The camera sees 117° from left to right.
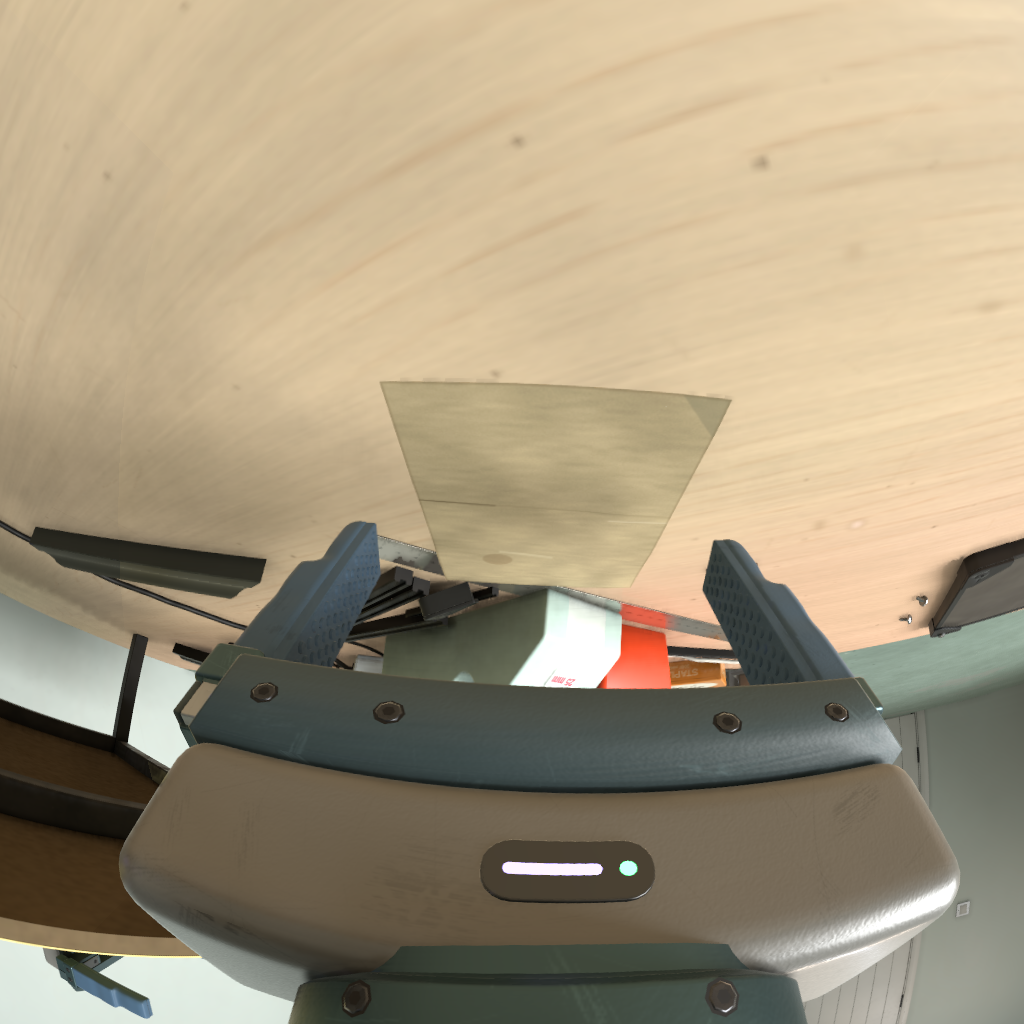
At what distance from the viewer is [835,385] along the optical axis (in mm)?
128

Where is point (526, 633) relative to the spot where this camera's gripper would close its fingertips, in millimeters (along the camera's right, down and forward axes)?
(-2, 55, 122)

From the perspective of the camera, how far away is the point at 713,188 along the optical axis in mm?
83

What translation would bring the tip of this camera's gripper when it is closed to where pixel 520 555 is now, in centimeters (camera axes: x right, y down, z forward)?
(-0.7, 0.7, 8.7)

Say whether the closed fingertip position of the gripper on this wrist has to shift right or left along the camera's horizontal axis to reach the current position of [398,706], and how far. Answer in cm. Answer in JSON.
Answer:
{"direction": "left", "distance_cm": 2.7}

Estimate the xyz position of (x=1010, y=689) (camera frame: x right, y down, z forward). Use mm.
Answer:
(2821, 1005, 1695)

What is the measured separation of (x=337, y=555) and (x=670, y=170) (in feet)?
0.42

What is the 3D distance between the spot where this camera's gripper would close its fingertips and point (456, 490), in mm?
54

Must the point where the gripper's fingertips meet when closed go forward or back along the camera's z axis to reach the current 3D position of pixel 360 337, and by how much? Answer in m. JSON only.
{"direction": "back", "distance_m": 0.034}

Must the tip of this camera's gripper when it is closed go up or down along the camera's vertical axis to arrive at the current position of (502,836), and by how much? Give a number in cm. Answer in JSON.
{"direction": "down", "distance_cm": 2.2}

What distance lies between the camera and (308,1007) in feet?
0.10

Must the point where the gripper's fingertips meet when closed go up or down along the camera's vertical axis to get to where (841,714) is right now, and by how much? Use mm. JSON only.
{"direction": "down", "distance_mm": 18}

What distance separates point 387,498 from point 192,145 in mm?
155

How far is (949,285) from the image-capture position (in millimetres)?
87

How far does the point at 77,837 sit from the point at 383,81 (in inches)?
16.63

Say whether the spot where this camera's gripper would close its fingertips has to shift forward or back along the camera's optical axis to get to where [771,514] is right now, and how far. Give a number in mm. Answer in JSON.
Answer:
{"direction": "forward", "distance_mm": 37}

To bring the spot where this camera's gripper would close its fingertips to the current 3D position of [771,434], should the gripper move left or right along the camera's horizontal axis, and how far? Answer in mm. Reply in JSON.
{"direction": "right", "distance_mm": 77}

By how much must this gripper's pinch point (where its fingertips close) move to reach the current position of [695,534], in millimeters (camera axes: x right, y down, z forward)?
(74, -5, 58)

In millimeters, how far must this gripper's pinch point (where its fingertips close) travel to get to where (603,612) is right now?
163

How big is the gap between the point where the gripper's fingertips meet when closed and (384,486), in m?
0.08
